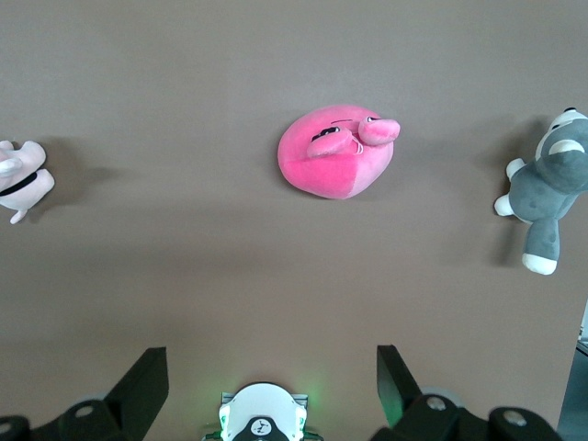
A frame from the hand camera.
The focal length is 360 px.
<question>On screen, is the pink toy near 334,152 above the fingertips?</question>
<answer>Yes.</answer>
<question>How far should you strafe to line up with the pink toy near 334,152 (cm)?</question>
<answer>right 6.9</answer>
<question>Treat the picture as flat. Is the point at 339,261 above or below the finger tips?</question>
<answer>Above.</answer>
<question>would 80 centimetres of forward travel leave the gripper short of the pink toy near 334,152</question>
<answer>No.</answer>
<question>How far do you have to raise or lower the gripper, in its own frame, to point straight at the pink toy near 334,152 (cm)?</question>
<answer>up 11.8</answer>
